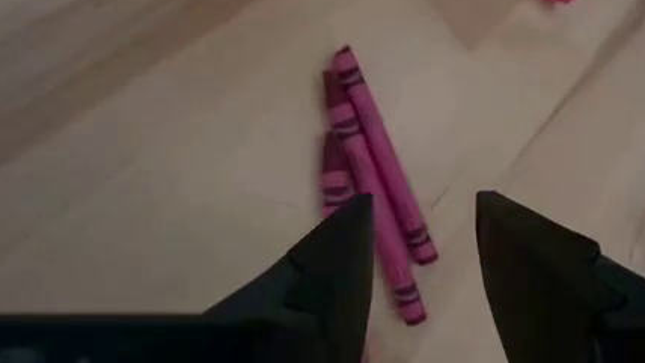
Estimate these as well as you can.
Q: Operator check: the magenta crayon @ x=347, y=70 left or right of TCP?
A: left
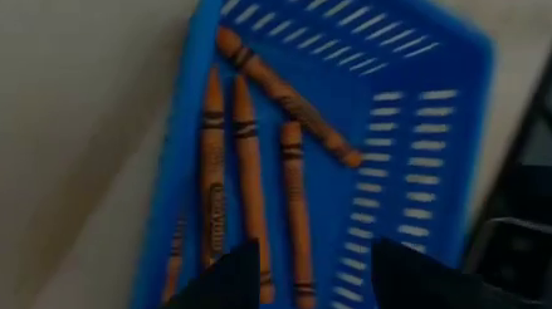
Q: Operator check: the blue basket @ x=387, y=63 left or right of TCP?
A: right
